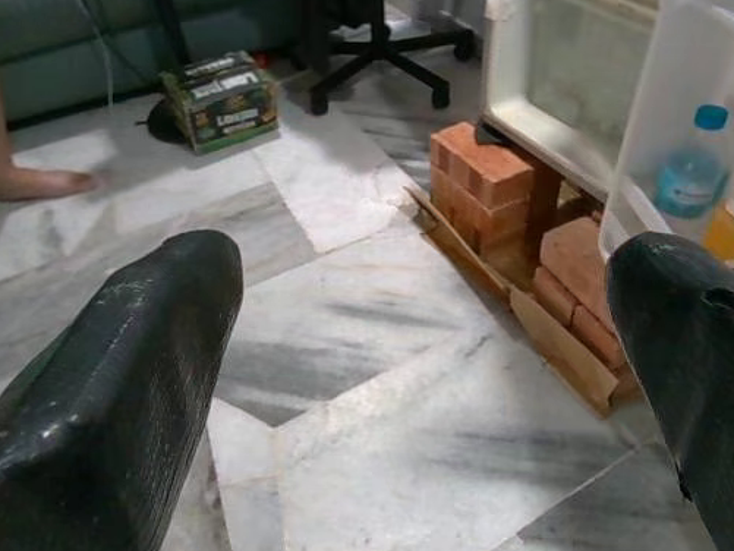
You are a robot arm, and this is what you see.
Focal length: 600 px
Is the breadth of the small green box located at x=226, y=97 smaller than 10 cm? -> Nope.
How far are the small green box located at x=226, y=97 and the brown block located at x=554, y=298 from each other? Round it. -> Best guess: 91 cm.
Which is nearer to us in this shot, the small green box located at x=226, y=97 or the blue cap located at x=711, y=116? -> The blue cap is nearer.
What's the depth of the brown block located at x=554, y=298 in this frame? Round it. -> About 93 cm from the camera.
